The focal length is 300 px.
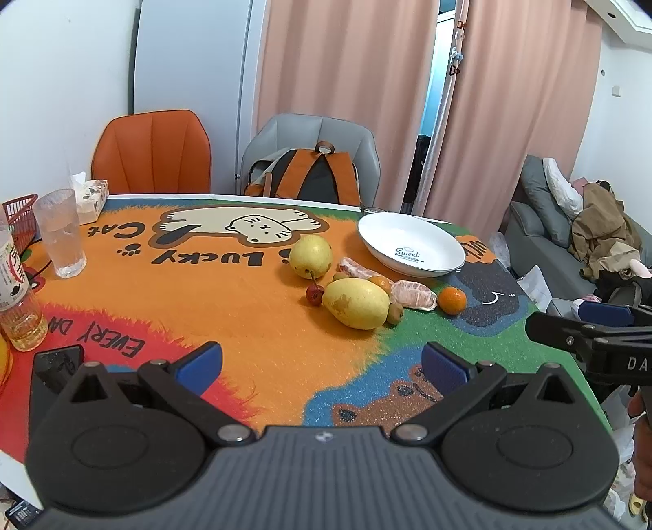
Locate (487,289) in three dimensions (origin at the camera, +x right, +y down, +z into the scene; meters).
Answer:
(0.304, 0.032, 0.501)

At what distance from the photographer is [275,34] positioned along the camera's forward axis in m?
1.233

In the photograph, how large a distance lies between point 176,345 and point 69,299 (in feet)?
0.667

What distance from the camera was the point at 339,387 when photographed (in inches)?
11.88

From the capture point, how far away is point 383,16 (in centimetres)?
119.9

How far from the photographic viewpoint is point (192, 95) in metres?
0.982

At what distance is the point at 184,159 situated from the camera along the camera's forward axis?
1.018 meters

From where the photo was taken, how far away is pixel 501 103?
1.484m

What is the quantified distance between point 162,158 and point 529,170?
2353 mm

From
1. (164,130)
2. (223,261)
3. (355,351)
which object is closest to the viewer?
(355,351)

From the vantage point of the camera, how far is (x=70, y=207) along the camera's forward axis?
0.319 meters

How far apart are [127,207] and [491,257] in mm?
830

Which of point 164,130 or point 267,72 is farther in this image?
point 267,72

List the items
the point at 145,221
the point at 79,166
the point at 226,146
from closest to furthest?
the point at 145,221 → the point at 79,166 → the point at 226,146

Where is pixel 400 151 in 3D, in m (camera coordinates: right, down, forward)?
(0.461, -0.720, 1.673)

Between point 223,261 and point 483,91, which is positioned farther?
point 483,91

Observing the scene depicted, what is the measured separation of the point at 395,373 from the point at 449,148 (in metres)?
1.736

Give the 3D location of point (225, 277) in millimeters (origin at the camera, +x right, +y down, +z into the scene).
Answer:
(-142, 8, 423)

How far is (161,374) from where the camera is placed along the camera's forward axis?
8.1cm

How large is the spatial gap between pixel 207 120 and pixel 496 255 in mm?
2008

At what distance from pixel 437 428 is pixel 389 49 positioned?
181.5 centimetres

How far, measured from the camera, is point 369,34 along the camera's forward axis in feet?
4.140

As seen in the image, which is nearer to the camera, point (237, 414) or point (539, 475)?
point (539, 475)
